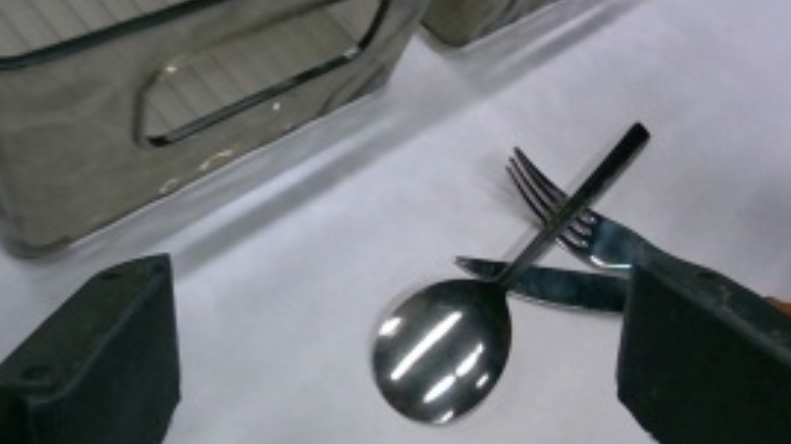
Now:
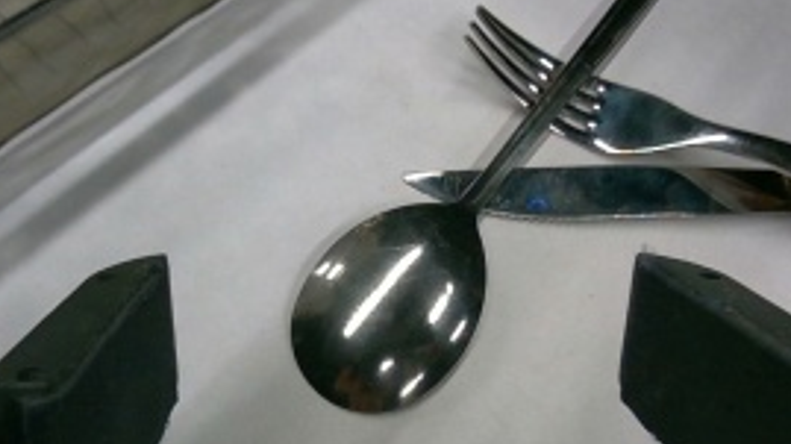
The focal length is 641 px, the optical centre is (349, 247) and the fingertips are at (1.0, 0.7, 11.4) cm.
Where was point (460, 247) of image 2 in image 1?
[495, 313]
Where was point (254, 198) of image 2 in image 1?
[350, 257]
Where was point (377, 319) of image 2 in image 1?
[431, 358]
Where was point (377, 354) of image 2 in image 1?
[428, 384]
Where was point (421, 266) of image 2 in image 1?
[464, 323]
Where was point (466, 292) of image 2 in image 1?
[494, 348]
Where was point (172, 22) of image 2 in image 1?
[302, 121]
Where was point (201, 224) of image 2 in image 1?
[312, 270]
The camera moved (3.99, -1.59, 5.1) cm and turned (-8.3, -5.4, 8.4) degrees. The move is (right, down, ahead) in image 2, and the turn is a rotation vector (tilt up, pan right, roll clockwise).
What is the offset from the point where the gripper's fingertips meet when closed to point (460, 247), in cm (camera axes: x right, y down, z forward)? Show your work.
Same point in image 1: (495, 313)
Lens distortion: small
Corrected for the turn = (495, 313) rotated by (8.3, 5.4, -8.4) degrees = (561, 194)
Disparity in x = 561 − 460 = 101 px
Pixels from centre = 561 − 349 = 212 px
Depth = (focal length × move right − pixels from centre × move ahead) / disparity = (641 × 3.99 − 212 × 5.1) / 101 = (2557.59 − 1081.2) / 101 = 1476.39 / 101 = 14.6 cm
Right of the camera = (x − centre x) × depth / focal length = (460 − 349) × 14.6 / 641 = 2.5 cm
Down from the camera = (y − centre y) × depth / focal length = (247 − 247) × 14.6 / 641 = 0.0 cm
From the fingertips = (right, down, depth) − fingertips = (2.5, 0.0, 14.6) − (1.0, 0.7, 11.4) = (1.5, -0.7, 3.2) cm
Would the fingertips close on that exact spot? no
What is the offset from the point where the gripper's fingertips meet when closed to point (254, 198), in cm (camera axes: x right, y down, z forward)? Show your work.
Same point in image 1: (350, 257)
Lens distortion: small
Corrected for the turn = (350, 257) rotated by (8.3, 5.4, -8.4) degrees = (405, 159)
Disparity in x = 405 − 254 = 151 px
Pixels from centre = 405 − 349 = 56 px
Depth = (focal length × move right − pixels from centre × move ahead) / disparity = (641 × 3.99 − 56 × 5.1) / 151 = (2557.59 − 285.6) / 151 = 2271.99 / 151 = 15.0 cm
Right of the camera = (x − centre x) × depth / focal length = (254 − 349) × 15.0 / 641 = -2.2 cm
Down from the camera = (y − centre y) × depth / focal length = (198 − 247) × 15.0 / 641 = -1.1 cm
From the fingertips = (right, down, depth) − fingertips = (-2.2, -1.1, 15.0) − (1.0, 0.7, 11.4) = (-3.2, -1.8, 3.6) cm
Would the fingertips close on that exact spot? no
